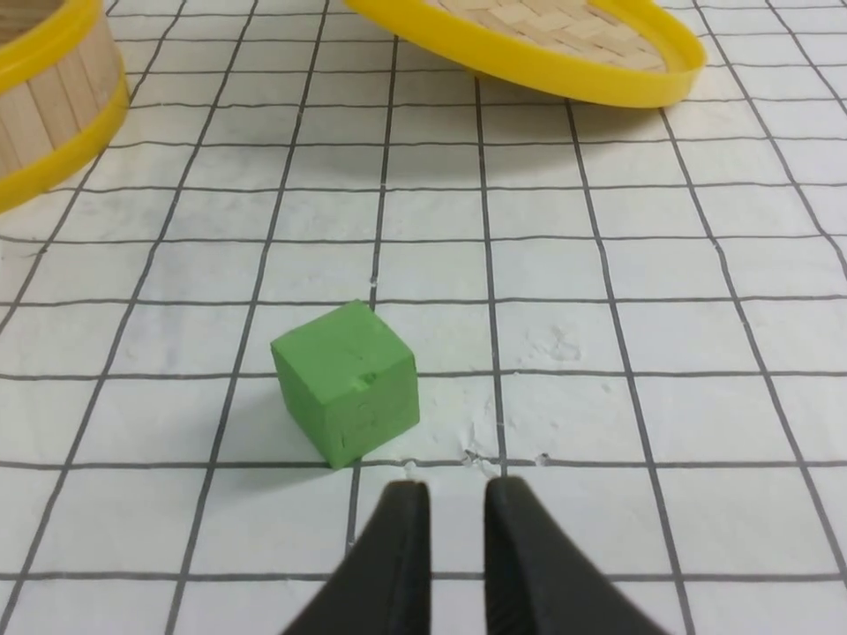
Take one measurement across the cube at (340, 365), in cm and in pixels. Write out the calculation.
True span ≈ 4.8 cm
Endpoints: (313, 320), (387, 442)
Span in the image = √((387 − 313)² + (442 − 320)²) = 143 px
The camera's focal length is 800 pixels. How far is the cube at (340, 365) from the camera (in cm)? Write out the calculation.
Depth = focal length × true span ÷ span in the image = 800 × 4.8 ÷ 143 = 26.9 cm
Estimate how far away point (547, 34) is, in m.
0.470
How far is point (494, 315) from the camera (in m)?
0.317
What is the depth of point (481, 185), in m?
0.383
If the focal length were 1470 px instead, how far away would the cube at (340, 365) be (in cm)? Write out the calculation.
Depth = focal length × true span ÷ span in the image = 1470 × 4.8 ÷ 143 = 49.3 cm
